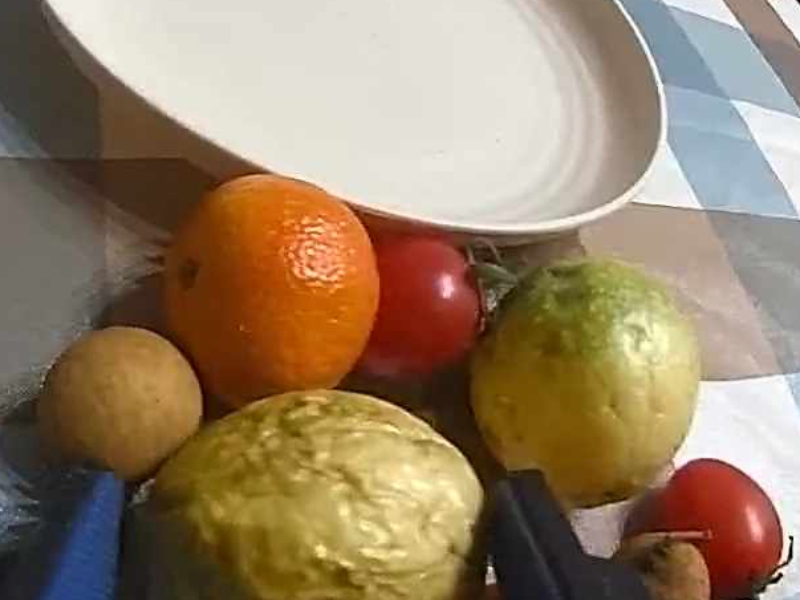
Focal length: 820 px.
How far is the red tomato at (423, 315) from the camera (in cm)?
15.9
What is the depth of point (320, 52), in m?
0.23
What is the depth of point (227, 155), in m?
0.16
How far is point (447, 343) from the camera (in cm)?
15.4
